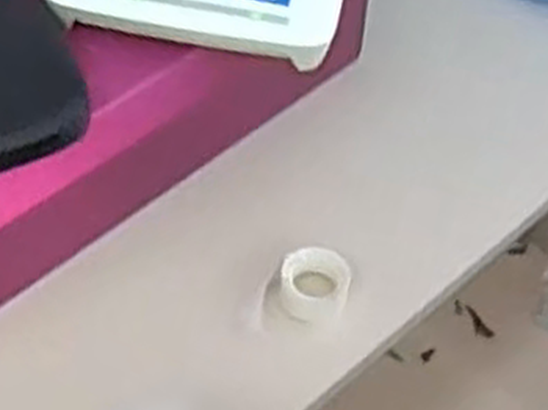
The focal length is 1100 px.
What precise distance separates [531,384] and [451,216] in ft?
0.954

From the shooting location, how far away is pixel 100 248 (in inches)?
23.86

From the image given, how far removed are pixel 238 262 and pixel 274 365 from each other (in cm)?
6.6

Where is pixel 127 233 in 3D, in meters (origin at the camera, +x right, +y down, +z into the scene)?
(-0.082, 0.016, 0.611)

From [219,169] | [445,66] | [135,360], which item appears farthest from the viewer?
[445,66]

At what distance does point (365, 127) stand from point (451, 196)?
0.068m

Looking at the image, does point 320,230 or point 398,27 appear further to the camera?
point 398,27

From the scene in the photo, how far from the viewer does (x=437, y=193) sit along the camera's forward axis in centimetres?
64.9

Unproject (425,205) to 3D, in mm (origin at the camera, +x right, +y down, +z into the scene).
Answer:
(87, 0, 644)

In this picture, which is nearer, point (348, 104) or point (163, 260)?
point (163, 260)

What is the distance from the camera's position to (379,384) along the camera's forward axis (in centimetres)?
84.9

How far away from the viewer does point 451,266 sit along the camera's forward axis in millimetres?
621

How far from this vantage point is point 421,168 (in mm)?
660

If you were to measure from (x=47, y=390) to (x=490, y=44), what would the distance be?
0.363 meters

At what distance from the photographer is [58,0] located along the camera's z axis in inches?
21.42

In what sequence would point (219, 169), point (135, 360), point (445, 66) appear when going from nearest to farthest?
point (135, 360), point (219, 169), point (445, 66)

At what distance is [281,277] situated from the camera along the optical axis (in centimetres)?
58.3

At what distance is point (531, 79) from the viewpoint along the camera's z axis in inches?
27.76

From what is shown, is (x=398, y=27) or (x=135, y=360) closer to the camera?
(x=135, y=360)

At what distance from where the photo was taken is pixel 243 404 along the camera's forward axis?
1.810 feet

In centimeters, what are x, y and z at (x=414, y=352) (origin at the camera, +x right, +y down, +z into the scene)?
(11.2, 11.8, 88.8)

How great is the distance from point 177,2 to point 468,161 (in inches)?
8.51

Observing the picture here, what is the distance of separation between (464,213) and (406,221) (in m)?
0.035
